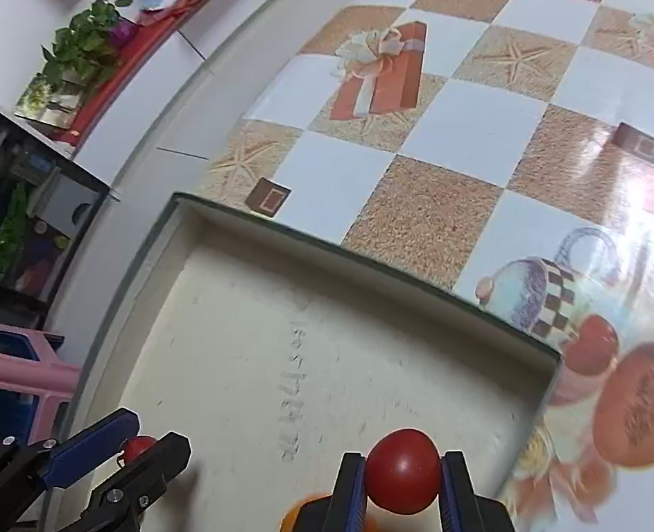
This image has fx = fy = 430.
Of point <555, 453> and point <443, 347>, the one farther from the camera is point <443, 347>.
Relative to the camera, point <302, 324> is deeper than point <411, 375> by 30 mm.
The vector from point <555, 453> to point <177, 326> has a length of 202 mm.
Point <528, 224> has a depth from the camera of 180 mm.
